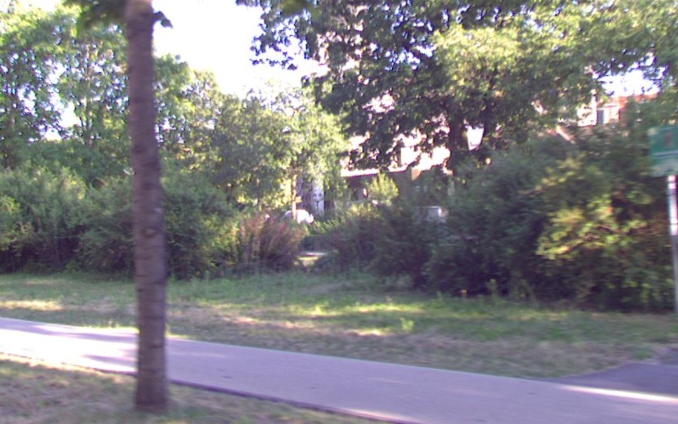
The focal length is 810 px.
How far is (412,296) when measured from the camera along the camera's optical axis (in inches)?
470

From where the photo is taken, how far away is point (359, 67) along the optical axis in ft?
142

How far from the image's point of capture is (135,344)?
9.21 metres

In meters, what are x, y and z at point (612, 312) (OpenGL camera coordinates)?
(3.01, -1.08, -9.19)

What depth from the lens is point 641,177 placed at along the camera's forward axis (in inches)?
358

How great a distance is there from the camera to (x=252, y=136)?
2405 inches

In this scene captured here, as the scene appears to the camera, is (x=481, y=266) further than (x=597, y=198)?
Yes

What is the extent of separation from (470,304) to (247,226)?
5.69 metres

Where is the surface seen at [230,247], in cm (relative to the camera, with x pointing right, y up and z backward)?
(-212, -66, -1582)

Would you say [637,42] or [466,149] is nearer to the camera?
[637,42]

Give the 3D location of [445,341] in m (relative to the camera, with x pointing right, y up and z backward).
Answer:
(1.10, -1.31, -8.54)

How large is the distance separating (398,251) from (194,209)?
16.6 feet

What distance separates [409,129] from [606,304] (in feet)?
117

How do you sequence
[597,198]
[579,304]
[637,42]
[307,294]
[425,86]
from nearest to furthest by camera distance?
[597,198]
[579,304]
[307,294]
[637,42]
[425,86]

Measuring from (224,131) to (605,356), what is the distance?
67.9 meters

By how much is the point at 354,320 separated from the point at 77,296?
6.85 m

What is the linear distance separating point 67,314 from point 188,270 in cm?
278

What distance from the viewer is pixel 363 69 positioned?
44988 millimetres

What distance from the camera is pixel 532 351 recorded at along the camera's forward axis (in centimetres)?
769

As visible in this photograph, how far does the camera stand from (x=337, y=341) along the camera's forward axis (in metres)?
8.96

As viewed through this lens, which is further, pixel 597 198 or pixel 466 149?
pixel 466 149

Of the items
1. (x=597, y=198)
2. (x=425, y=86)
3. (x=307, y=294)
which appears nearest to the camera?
(x=597, y=198)

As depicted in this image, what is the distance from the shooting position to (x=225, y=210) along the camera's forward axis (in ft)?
50.3
